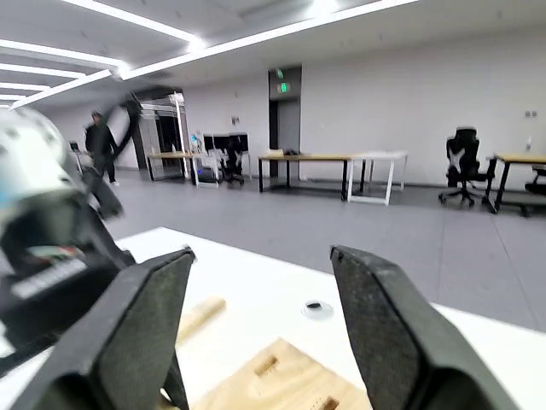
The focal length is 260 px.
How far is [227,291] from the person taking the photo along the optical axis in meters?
0.503

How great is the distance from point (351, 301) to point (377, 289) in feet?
0.063

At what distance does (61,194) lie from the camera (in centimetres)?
17.0

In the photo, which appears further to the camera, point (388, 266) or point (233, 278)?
point (233, 278)

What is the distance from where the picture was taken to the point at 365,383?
0.074 m

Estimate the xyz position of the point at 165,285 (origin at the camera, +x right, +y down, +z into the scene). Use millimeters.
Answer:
(-31, 19, 77)

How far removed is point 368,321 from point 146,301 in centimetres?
5.9

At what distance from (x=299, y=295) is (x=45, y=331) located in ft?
1.296

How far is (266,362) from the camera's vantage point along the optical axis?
0.318 meters

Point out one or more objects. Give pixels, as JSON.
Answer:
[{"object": "ceiling light strips", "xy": [139, 20]}]

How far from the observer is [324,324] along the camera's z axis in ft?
1.334

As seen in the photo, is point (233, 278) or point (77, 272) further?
point (233, 278)

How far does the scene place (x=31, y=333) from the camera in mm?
130

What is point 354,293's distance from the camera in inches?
3.19

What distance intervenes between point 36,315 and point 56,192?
78mm

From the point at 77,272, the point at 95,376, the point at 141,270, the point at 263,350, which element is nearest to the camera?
the point at 95,376

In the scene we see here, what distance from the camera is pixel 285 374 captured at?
0.296 meters

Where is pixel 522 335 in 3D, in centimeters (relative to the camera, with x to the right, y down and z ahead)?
(34.8, 15.8, 35.3)
